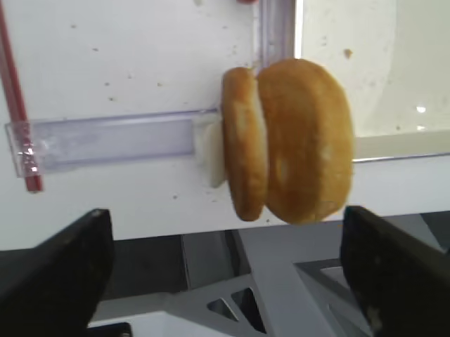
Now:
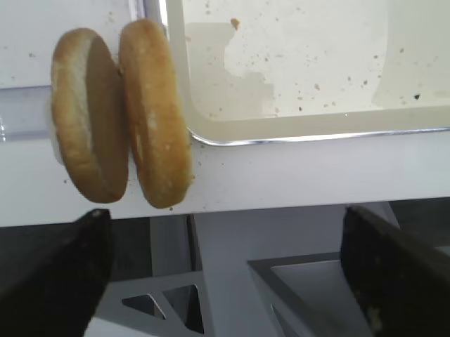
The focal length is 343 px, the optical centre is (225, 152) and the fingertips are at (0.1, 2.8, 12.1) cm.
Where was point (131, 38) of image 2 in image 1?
[304, 80]
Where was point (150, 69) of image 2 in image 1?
[329, 109]
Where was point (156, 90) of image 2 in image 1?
[334, 128]
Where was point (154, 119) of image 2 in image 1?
[329, 152]
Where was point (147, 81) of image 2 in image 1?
[326, 120]
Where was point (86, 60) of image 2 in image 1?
[259, 100]
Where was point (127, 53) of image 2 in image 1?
[285, 90]
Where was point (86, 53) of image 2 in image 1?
[258, 93]
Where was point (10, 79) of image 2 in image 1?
[136, 106]
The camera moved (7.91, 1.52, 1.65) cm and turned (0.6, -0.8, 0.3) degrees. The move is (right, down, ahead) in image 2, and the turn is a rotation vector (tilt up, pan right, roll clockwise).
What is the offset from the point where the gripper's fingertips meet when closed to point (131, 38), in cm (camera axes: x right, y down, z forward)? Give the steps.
In image 1: (304, 80)
Lens distortion: small
Without the rotation = (304, 80) rotated by (-0.6, 0.8, -0.3) degrees = (309, 83)
Shift in x = 309 − 131 = 178 px
Pixels from centre = 309 − 225 = 84 px
Depth = (focal length × move right − pixels from centre × move ahead) / shift = (343 × 7.91 − 84 × 1.65) / 178 = (2713.13 − 138.6) / 178 = 2574.53 / 178 = 14.5 cm
Right of the camera = (x − centre x) × depth / focal length = (131 − 225) × 14.5 / 343 = -4.0 cm
Down from the camera = (y − centre y) × depth / focal length = (38 − 152) × 14.5 / 343 = -4.8 cm
Offset = (right, down, depth) − fingertips = (-4.0, -4.8, 14.5) − (0.1, 2.8, 12.1) = (-4.1, -7.6, 2.4) cm
If I closed now, would that point be between the fingertips? no
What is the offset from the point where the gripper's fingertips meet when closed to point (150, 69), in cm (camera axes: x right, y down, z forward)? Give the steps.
In image 1: (329, 109)
Lens distortion: small
Without the rotation = (329, 109) rotated by (-0.6, 0.8, -0.3) degrees = (334, 112)
Shift in x = 334 − 150 = 184 px
Pixels from centre = 334 − 225 = 109 px
Depth = (focal length × move right − pixels from centre × move ahead) / shift = (343 × 7.91 − 109 × 1.65) / 184 = (2713.13 − 179.85) / 184 = 2533.28 / 184 = 13.8 cm
Right of the camera = (x − centre x) × depth / focal length = (150 − 225) × 13.8 / 343 = -3.0 cm
Down from the camera = (y − centre y) × depth / focal length = (69 − 152) × 13.8 / 343 = -3.3 cm
Offset = (right, down, depth) − fingertips = (-3.0, -3.3, 13.8) − (0.1, 2.8, 12.1) = (-3.1, -6.1, 1.7) cm
If I closed now, would that point be between the fingertips? no
